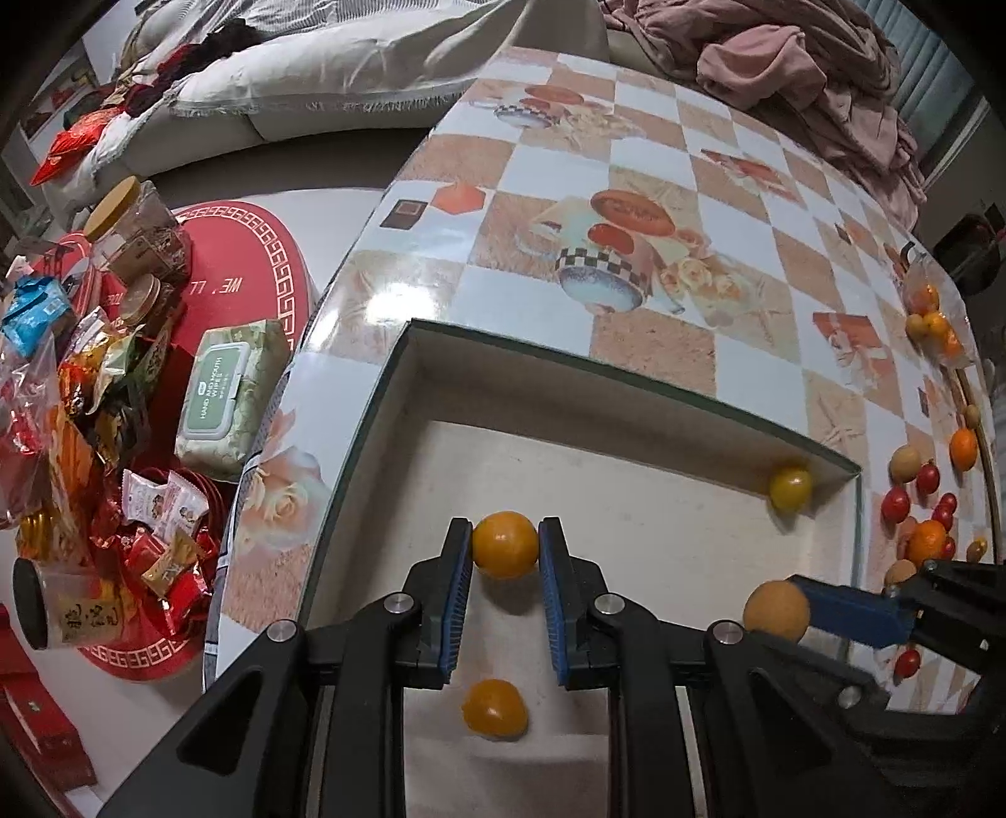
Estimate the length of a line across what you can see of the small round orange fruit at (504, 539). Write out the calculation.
Physical span: about 2.2 cm
Edges: (502, 511), (509, 579)
Span in the image = sqrt((509 - 502)^2 + (579 - 511)^2) = 68 px
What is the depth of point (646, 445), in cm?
15.3
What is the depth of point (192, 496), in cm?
26.6
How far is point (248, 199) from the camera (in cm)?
89.4
